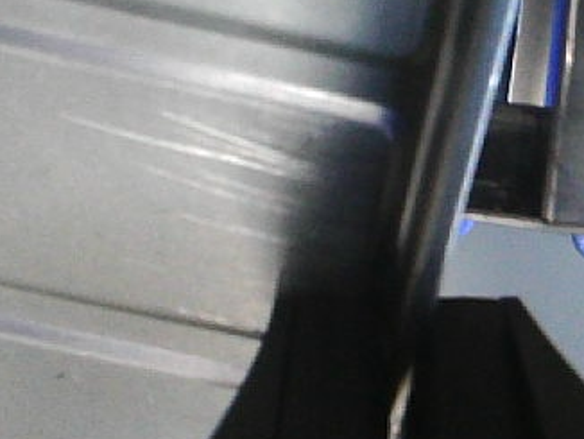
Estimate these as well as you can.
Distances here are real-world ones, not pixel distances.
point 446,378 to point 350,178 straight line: 4.2 centimetres
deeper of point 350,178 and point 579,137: point 579,137
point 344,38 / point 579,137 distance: 13.3 centimetres
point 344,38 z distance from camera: 12.1 centimetres
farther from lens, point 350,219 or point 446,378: point 350,219
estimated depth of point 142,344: 14.7 centimetres
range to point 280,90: 12.6 centimetres
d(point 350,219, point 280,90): 2.1 centimetres
